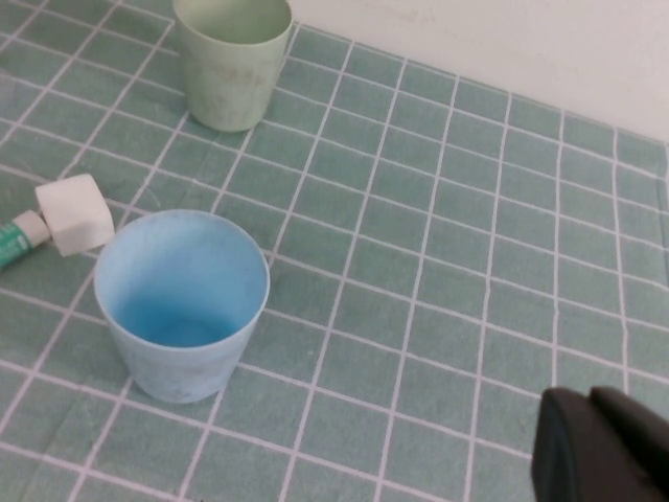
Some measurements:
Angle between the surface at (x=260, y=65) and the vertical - 7°
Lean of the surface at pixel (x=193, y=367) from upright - 7°
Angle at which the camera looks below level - 51°
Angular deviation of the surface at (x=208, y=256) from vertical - 9°
